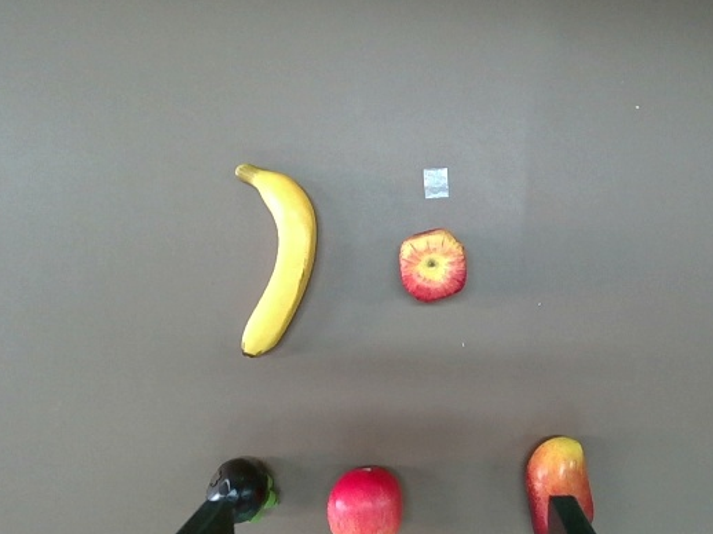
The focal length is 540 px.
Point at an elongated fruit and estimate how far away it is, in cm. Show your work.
Location: (560, 483)
Edge pixels: (527, 497), (589, 486)
Span in pixels = √((589 - 527)² + (497 - 486)²) = 63 px
Physical span ≈ 6.3 cm
Distance = focal length · physical span / span in pixels = 540 · 6.3 / 63 = 54.0 cm
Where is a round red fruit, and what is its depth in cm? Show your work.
Location: (365, 507)
Edge pixels: (328, 496), (402, 518)
Span in pixels = √((402 - 328)² + (518 - 496)²) = 77 px
Physical span ≈ 7.7 cm
Distance = focal length · physical span / span in pixels = 540 · 7.7 / 77 = 54.0 cm
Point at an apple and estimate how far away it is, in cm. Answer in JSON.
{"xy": [434, 264], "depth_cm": 49.1}
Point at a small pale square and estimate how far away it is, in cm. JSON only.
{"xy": [437, 182], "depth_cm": 54.0}
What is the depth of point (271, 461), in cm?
57.2
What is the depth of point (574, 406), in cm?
56.6
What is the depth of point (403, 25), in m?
0.523
